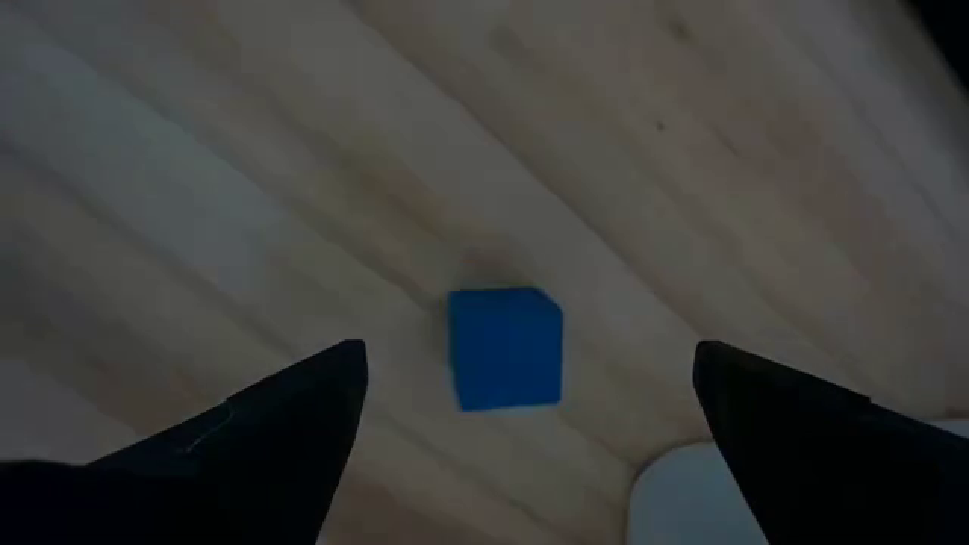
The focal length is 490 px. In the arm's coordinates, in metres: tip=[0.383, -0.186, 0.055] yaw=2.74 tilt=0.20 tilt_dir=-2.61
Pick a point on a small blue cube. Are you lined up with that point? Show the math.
Small blue cube: at (504, 348)
Spot straight below the gripper: (514, 320)
Offset right in the image ≈ -0.003 m
Offset up in the image ≈ -0.009 m
Image right, in the arm's axes = (cos(yaw), sin(yaw)) = (cos(2.74), sin(2.74)) = (-0.920, 0.391)
Image up, in the arm's axes = (-sin(yaw), cos(yaw)) = (-0.391, -0.920)
Move = offset right × image right + offset up × image up = -0.003 × (-0.920, 0.391) + (-0.009) × (-0.391, -0.920) = (0.006, 0.007) m
Goal = tip + move = (0.383, -0.186) + (0.006, 0.007) = (0.389, -0.179) m
Length of the move = √(0.006² + 0.007²) = 0.009 m
Lined up (within 0.02 m)? 0.009 < 0.02, so yes
